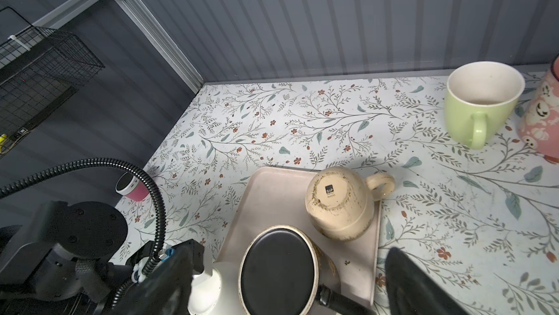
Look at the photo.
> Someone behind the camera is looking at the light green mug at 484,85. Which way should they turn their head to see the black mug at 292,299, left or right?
left
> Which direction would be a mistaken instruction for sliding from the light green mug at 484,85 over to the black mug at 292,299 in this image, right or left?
right
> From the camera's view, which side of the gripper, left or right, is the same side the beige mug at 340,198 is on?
right
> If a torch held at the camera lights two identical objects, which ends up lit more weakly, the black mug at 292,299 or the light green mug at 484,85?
the light green mug
